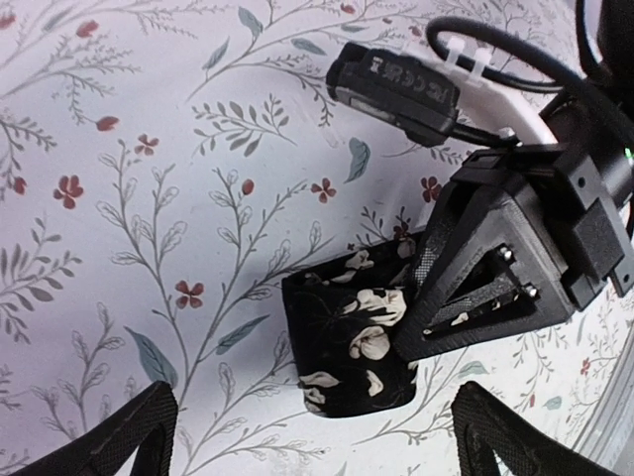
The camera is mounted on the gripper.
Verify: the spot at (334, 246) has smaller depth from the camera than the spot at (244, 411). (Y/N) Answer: N
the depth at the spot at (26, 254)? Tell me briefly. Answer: Somewhere near 12.2 cm.
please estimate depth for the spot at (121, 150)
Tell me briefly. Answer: Approximately 14.4 cm.
